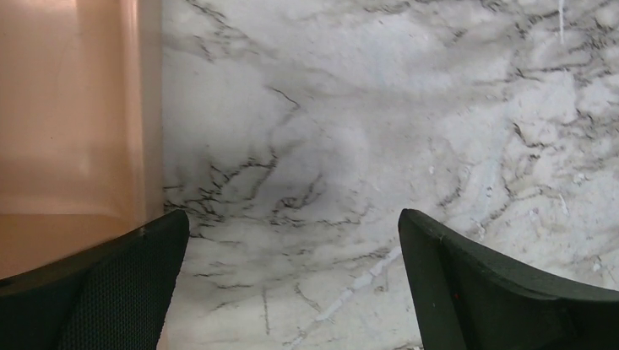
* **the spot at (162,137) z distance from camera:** 15.8 centimetres
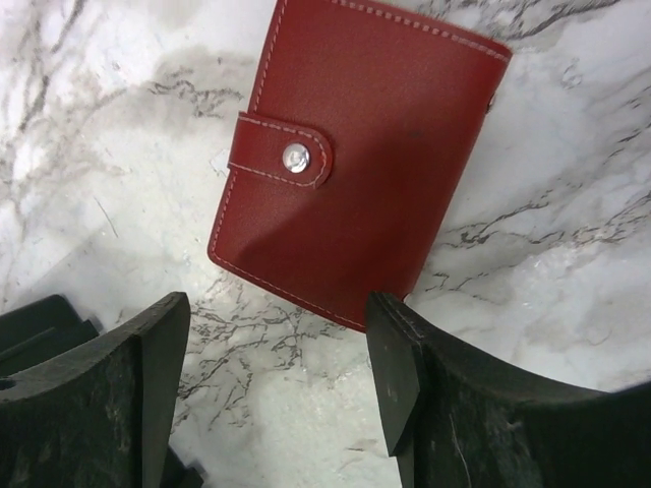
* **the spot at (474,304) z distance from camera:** 16.9 centimetres
